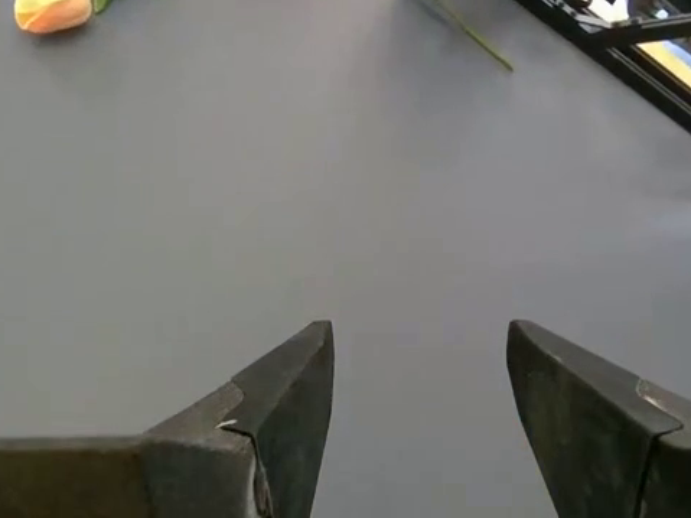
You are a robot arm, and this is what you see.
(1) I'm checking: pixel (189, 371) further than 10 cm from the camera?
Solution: yes
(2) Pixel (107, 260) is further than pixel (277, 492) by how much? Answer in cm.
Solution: 20.2
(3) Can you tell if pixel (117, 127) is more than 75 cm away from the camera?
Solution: no
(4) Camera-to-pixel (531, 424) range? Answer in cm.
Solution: 9.0
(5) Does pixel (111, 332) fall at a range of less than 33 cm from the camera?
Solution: yes
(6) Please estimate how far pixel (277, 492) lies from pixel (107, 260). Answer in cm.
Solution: 23.9
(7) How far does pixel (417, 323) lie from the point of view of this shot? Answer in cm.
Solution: 32.4
